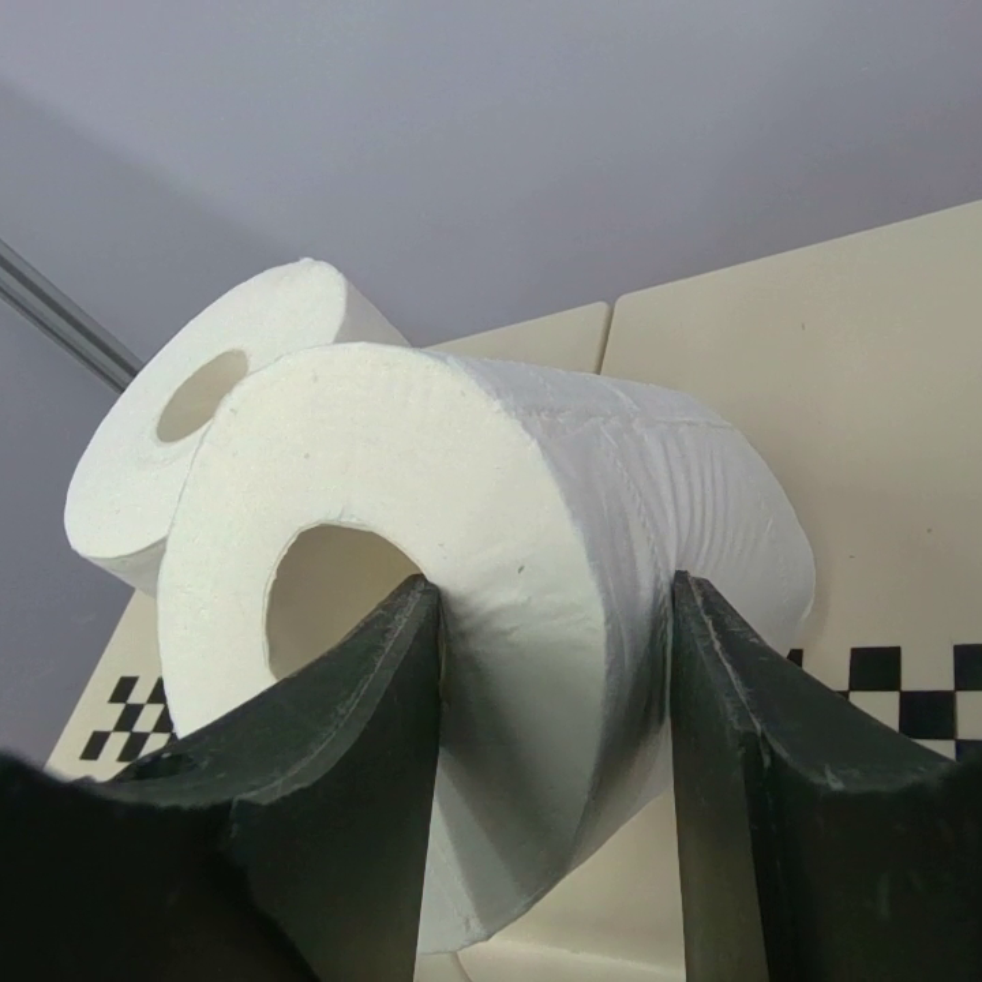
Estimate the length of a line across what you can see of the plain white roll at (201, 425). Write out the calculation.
Real size ≈ 10.7 cm
Edges: (76, 550), (347, 282)
Size in the image = sqrt((347 - 76)^2 + (550 - 282)^2) = 381 px
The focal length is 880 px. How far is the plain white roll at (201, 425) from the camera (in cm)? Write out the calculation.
Depth = focal length * real size / size in the image = 880 * 10.7 / 381 = 24.7 cm
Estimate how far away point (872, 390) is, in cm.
26.7
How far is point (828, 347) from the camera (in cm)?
28.6
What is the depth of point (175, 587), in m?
0.164
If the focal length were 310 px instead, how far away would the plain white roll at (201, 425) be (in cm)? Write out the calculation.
Depth = focal length * real size / size in the image = 310 * 10.7 / 381 = 8.7 cm
